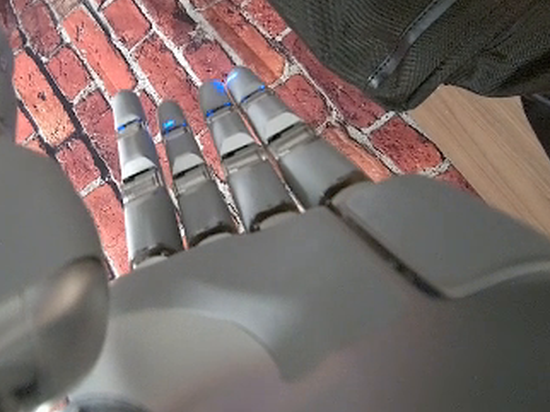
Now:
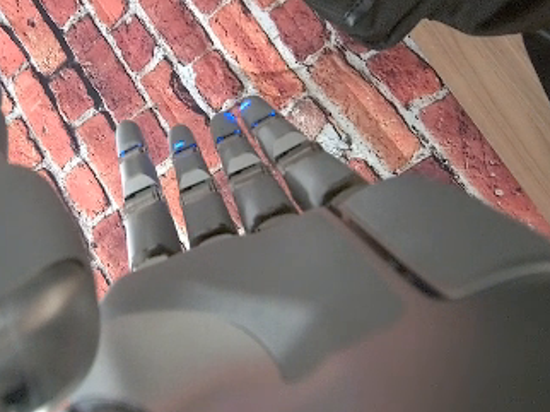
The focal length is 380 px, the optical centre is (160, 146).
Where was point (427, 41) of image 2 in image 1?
[426, 117]
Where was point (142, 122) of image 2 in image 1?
hidden
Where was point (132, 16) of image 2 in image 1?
[141, 91]
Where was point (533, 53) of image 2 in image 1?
[534, 121]
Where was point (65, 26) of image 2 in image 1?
[75, 99]
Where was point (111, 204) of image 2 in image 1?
hidden
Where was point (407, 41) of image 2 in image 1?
[408, 116]
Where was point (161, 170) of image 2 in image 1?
hidden
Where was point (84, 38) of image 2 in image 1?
[93, 111]
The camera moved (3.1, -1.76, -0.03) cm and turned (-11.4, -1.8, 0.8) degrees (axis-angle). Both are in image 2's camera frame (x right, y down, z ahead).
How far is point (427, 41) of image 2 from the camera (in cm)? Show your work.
In image 1: (426, 117)
Lens distortion: small, but non-square pixels can throw off triangulation
Estimated depth ≈ 48.2 cm
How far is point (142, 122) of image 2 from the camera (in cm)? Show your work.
In image 1: hidden, so can't triangulate
Estimated depth ≈ 61.1 cm
